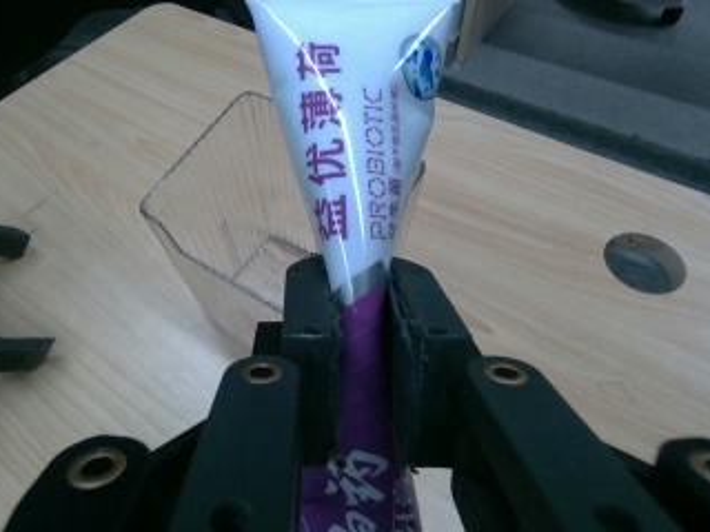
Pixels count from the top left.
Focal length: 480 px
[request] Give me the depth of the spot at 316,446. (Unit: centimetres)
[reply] It's 7.9 cm away.
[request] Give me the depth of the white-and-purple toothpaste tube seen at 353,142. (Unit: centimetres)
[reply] It's 8.5 cm away.
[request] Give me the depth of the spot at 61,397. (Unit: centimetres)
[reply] It's 27.6 cm away.
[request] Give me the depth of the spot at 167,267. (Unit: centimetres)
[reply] It's 33.0 cm away.
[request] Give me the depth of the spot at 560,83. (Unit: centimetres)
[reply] It's 136.7 cm away.
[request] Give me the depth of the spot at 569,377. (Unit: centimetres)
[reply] It's 29.1 cm away.
